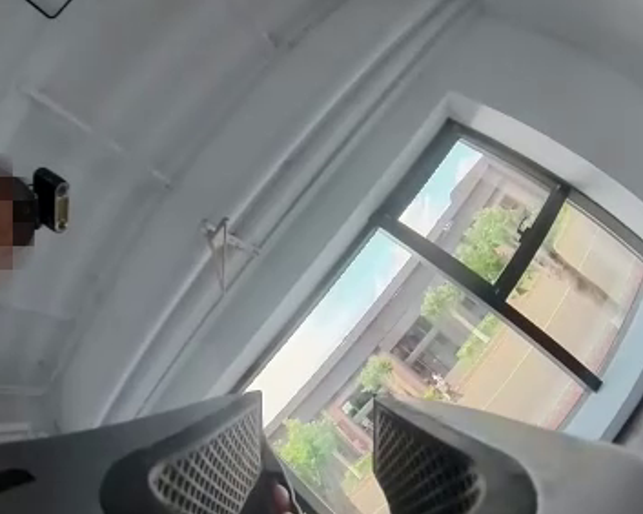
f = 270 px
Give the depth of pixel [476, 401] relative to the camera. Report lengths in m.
1.299 m.

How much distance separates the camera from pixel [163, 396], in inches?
57.6 in.

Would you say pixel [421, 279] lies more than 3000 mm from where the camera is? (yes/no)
No.

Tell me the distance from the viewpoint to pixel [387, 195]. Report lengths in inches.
62.7 in.

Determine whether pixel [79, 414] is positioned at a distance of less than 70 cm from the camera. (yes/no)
No.

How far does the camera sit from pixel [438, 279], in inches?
59.1 in.

